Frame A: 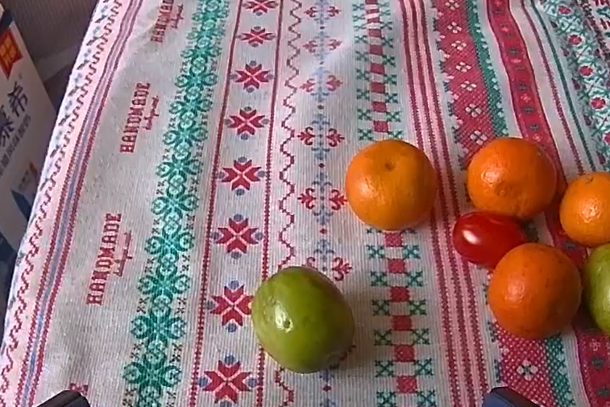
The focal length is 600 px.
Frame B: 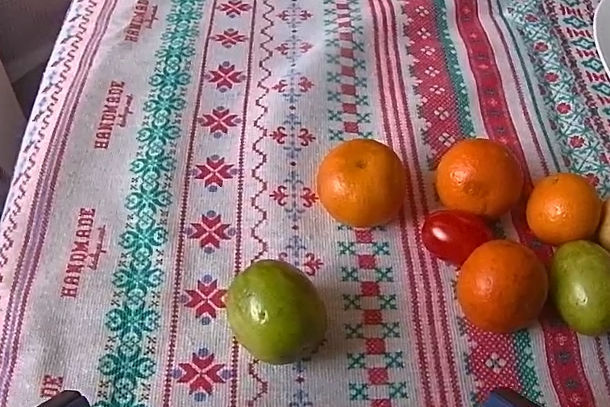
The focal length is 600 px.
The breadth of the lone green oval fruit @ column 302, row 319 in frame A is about 2.9 centimeters.
